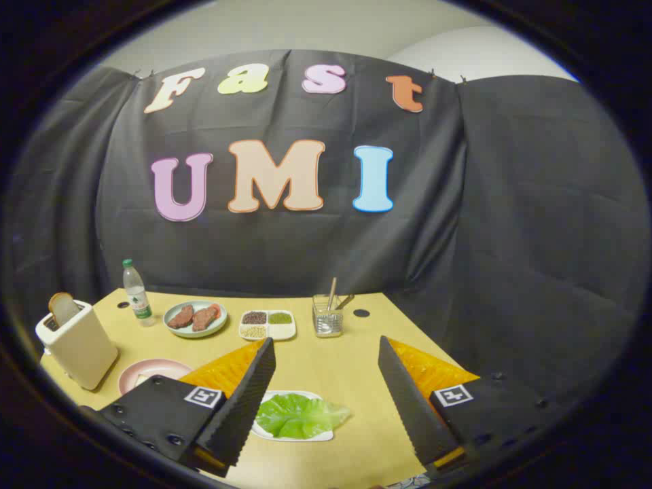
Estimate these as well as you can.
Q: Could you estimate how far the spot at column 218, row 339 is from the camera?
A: 495 mm.
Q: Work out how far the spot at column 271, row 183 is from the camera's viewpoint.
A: 798 mm.
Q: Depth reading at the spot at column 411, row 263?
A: 901 mm.
